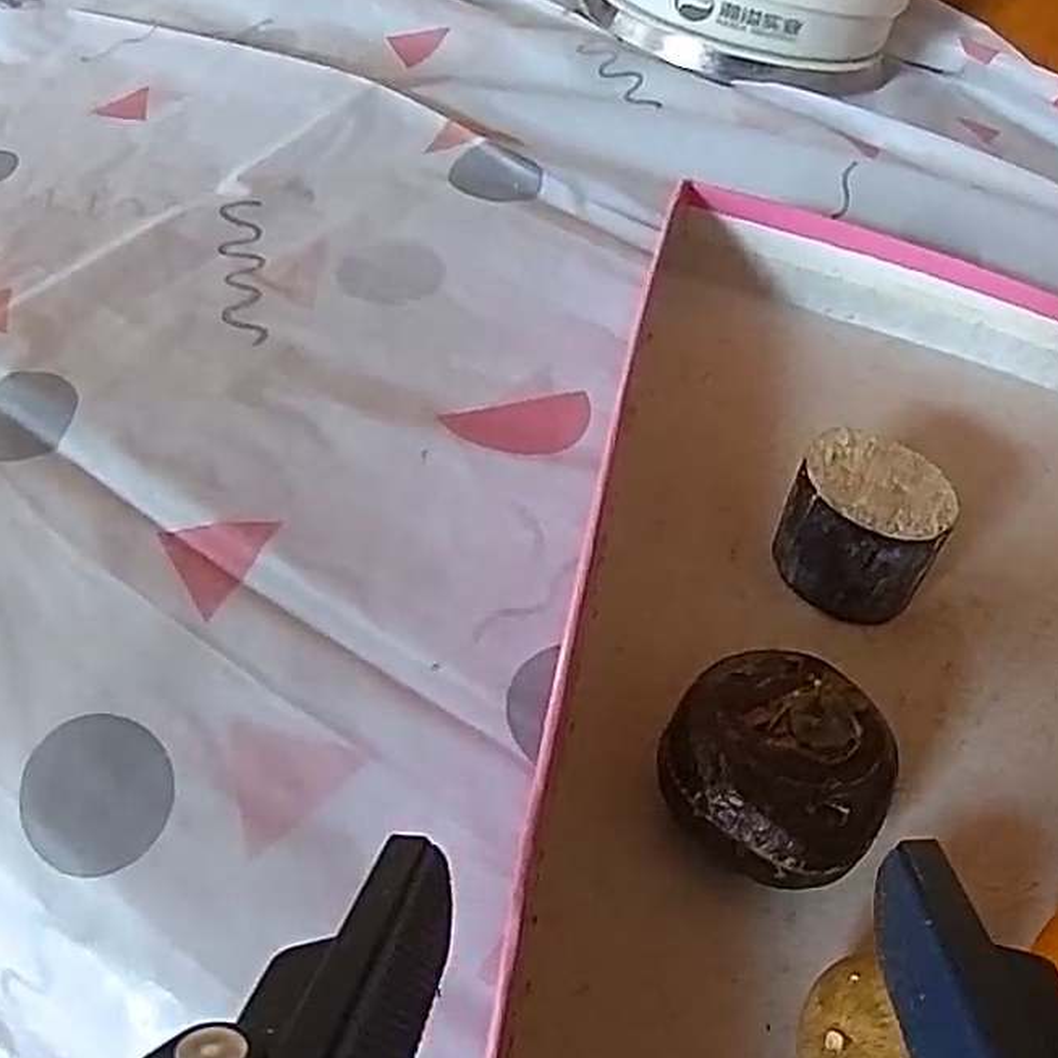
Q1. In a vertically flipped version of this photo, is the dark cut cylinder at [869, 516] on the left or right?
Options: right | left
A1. right

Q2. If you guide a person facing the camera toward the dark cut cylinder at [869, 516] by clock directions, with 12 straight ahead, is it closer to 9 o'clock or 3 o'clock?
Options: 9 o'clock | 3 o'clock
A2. 9 o'clock

